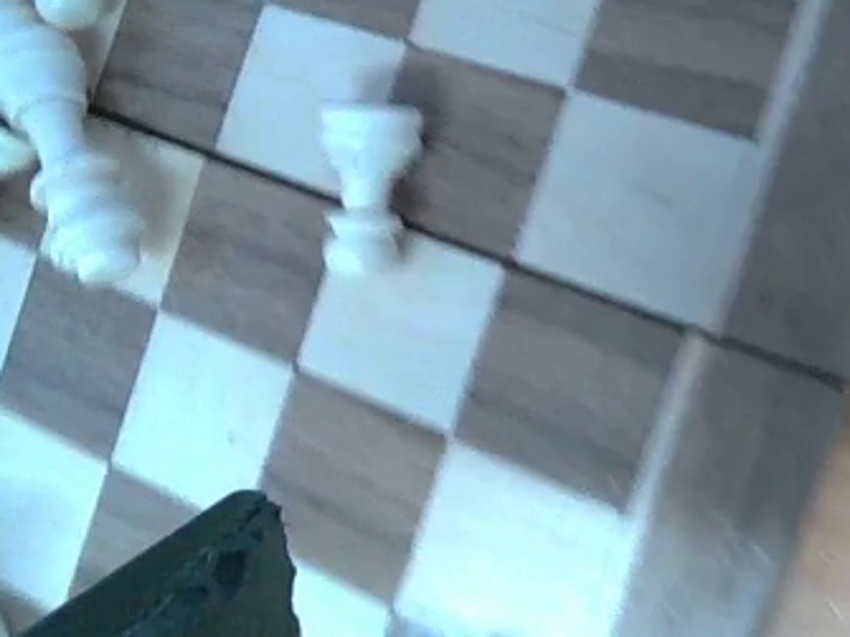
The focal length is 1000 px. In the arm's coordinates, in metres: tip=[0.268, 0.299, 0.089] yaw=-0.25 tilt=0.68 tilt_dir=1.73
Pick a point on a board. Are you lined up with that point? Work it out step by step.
Board: pixel (529, 440)
Going straight down, the gripper lands at: (704, 473)
Error right in the picture ≈ -0.027 m
Error up in the picture ≈ 0.004 m
Picture right, in the arm's axes = (cos(yaw), sin(yaw)) = (cos(-0.25), sin(-0.25)) = (0.969, -0.247)
Picture up, in the arm's axes = (-sin(yaw), cos(yaw)) = (0.247, 0.969)
Move = error right · picture right + error up · picture up = -0.027 · (0.969, -0.247) + 0.004 · (0.247, 0.969) = (-0.025, 0.011) m
Target = tip + move = (0.268, 0.299) + (-0.025, 0.011) = (0.243, 0.310) m
Length of the move = √((-0.025)² + 0.011²) = 0.027 m
Lined up (within 0.02 m)? 0.027 ≥ 0.02, so no
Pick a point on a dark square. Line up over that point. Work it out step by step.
Dark square: pixel (348, 475)
Going straight down, the gripper lands at: (704, 473)
Error right in the picture ≈ -0.058 m
Error up in the picture ≈ -0.002 m
Picture right, in the arm's axes = (cos(yaw), sin(yaw)) = (cos(-0.25), sin(-0.25)) = (0.969, -0.247)
Picture up, in the arm's axes = (-sin(yaw), cos(yaw)) = (0.247, 0.969)
Move = error right · picture right + error up · picture up = -0.058 · (0.969, -0.247) + (-0.002) · (0.247, 0.969) = (-0.057, 0.012) m
Target = tip + move = (0.268, 0.299) + (-0.057, 0.012) = (0.211, 0.311) m
Length of the move = √((-0.057)² + 0.012²) = 0.058 m
Lined up to begin with (within 0.02 m)? 0.058 ≥ 0.02, so no
